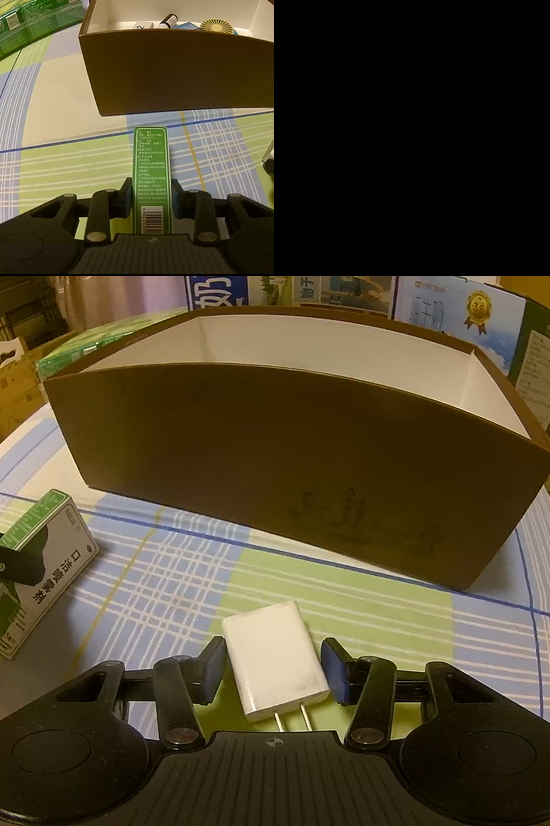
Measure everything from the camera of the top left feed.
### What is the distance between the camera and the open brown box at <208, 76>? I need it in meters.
0.185 m.

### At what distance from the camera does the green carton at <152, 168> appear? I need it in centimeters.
14.5 cm.

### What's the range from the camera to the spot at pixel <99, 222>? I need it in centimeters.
7.2 cm.

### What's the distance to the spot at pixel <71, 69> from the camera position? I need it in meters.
0.286 m.

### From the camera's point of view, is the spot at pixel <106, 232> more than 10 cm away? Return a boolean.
False

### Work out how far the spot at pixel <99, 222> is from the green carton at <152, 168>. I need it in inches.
3.1 in.

